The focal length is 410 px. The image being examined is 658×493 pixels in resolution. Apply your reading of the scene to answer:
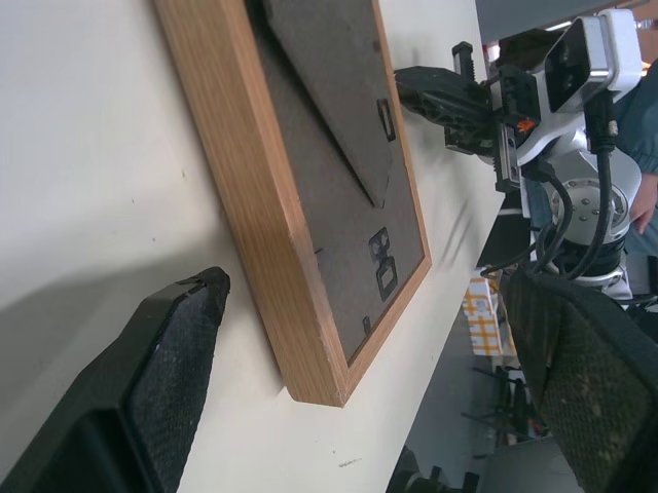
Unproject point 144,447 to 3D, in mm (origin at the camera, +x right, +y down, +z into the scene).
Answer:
(-28, 30, 61)

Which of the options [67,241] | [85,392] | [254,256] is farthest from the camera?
[254,256]

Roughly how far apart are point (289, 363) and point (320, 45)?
100 mm

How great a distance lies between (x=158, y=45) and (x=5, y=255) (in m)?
0.064

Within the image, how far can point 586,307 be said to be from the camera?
0.072 meters

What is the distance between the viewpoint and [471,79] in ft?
0.860

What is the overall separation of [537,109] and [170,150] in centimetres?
23.8

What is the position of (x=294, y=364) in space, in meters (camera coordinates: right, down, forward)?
(-0.011, 0.037, 0.128)

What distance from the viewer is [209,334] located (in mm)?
88

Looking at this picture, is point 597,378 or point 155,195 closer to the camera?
point 597,378

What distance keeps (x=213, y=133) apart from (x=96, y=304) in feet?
0.168

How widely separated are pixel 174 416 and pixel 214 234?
0.058 m

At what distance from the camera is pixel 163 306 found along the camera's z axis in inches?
2.88

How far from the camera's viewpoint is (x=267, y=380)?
135 millimetres

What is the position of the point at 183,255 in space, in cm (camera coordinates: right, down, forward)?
(-3.9, 0.2, 10.8)

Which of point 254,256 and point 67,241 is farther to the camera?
point 254,256

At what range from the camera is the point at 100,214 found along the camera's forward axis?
0.090 metres

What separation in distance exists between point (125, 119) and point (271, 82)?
0.037m

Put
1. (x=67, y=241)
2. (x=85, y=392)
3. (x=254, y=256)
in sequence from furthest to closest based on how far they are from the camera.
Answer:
(x=254, y=256)
(x=67, y=241)
(x=85, y=392)

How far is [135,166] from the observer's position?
9.8 centimetres

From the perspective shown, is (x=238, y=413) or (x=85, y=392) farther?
(x=238, y=413)

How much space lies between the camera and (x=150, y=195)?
101 millimetres

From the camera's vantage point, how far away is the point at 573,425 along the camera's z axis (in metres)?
0.072
